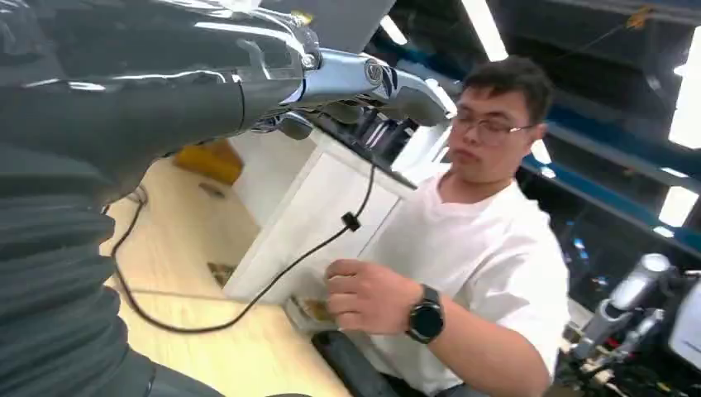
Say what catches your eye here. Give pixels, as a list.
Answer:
- card (312, 308)

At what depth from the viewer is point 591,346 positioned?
153.0 cm

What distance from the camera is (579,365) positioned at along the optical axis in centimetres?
155.3

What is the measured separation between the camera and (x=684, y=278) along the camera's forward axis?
52.63 inches

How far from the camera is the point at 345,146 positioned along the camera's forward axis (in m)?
0.447
